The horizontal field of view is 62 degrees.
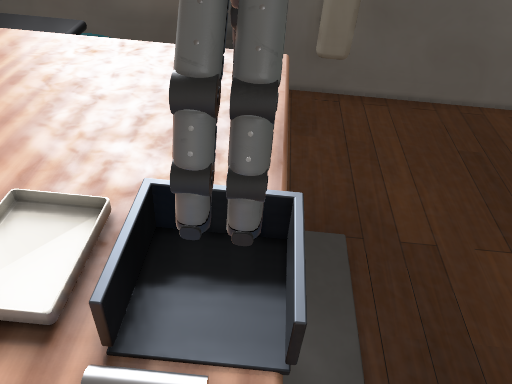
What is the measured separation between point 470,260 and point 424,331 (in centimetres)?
40.2

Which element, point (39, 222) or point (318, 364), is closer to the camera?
point (39, 222)

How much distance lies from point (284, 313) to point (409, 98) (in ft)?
7.87

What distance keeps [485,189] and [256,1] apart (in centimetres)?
201.3

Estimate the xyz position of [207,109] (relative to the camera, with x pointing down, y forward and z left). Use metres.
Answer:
(-0.031, 0.161, 0.018)

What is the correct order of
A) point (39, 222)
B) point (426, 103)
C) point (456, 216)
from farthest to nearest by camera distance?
point (426, 103), point (456, 216), point (39, 222)

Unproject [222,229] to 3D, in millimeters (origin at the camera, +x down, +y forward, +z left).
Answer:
(40, 447, 35)

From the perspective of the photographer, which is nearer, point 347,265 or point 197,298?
point 197,298

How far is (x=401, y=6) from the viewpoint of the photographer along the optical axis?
7.182 ft

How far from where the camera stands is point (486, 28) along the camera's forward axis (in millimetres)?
2229

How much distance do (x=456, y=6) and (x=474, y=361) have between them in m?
1.77

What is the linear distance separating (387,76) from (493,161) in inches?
29.51

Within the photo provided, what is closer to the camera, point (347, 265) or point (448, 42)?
point (347, 265)

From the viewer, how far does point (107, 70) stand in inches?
29.28

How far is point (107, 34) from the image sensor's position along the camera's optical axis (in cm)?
239.0

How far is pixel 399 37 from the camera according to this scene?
90.12 inches

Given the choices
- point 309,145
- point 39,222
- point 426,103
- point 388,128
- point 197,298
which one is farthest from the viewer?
point 426,103

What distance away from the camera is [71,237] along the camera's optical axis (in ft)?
1.42

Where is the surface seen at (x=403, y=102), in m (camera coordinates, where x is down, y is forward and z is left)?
(-0.527, 2.493, -0.869)

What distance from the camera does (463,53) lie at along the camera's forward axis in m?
2.32

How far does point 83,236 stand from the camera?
43.5 centimetres

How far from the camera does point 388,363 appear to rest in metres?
1.22

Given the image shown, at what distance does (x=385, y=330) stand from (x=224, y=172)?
0.98 meters
